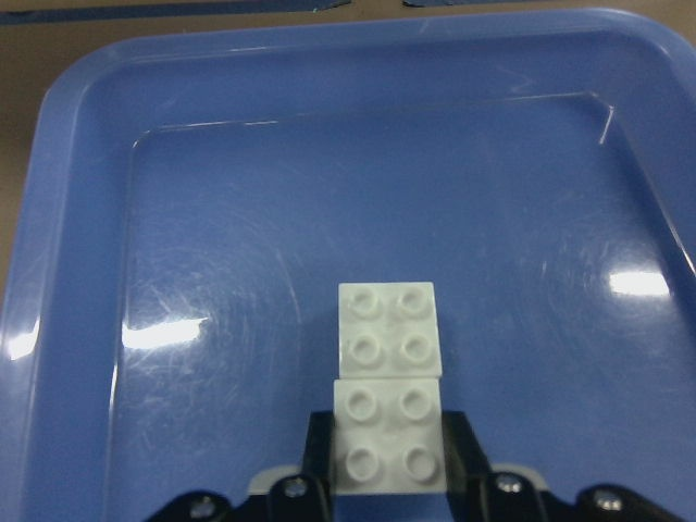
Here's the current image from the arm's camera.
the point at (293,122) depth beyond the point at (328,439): 8.9 cm
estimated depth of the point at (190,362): 17.7 cm
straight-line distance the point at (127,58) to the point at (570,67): 19.1 cm
